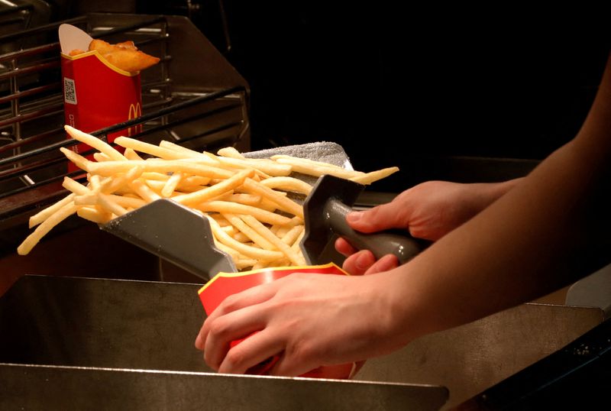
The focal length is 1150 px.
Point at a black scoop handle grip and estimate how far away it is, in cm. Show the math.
Pixel: (372, 239)
Opposite edges: (323, 214), (415, 255)
Span in the image = √((415 − 323)² + (255 − 214)²) = 101 px
Actual span ≈ 7.0 cm
Distance from the camera = focal length × actual span ÷ span in the image = 1150 × 7.0 ÷ 101 = 79.7 cm
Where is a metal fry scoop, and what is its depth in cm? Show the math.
Pixel: (320, 222)
Opposite edges: (102, 229), (412, 238)
Span in the image = √((412 − 102)² + (238 − 229)²) = 310 px
Actual span ≈ 22.7 cm
Distance from the camera = focal length × actual span ÷ span in the image = 1150 × 22.7 ÷ 310 = 84.2 cm
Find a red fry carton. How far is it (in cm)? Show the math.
Pixel: (259, 278)
Opposite edges: (218, 273), (355, 371)
Span in the image = √((355 − 218)² + (371 − 273)²) = 168 px
Actual span ≈ 11.2 cm
Distance from the camera = focal length × actual span ÷ span in the image = 1150 × 11.2 ÷ 168 = 76.7 cm
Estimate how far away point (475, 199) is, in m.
0.817
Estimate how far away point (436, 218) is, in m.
0.808
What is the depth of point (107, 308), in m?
0.875
